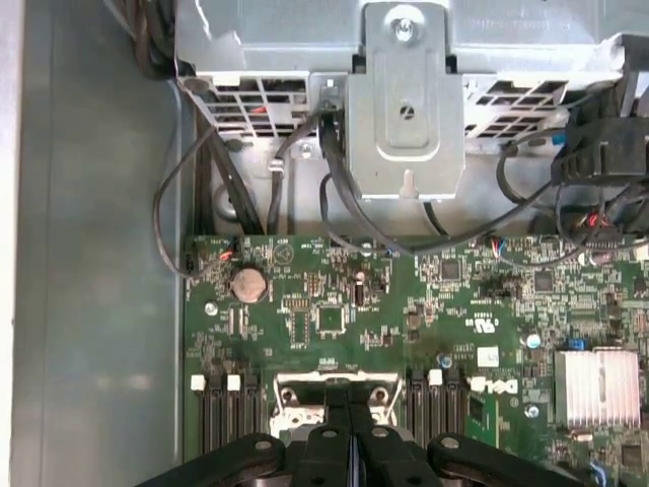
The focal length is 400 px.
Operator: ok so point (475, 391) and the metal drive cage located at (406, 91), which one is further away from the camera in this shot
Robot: point (475, 391)
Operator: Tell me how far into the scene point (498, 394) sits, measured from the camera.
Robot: 244mm
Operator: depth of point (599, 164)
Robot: 175mm
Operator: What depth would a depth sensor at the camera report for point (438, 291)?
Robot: 246mm
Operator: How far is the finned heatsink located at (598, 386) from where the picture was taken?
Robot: 236mm
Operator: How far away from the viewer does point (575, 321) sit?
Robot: 246mm
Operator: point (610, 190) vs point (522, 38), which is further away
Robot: point (610, 190)
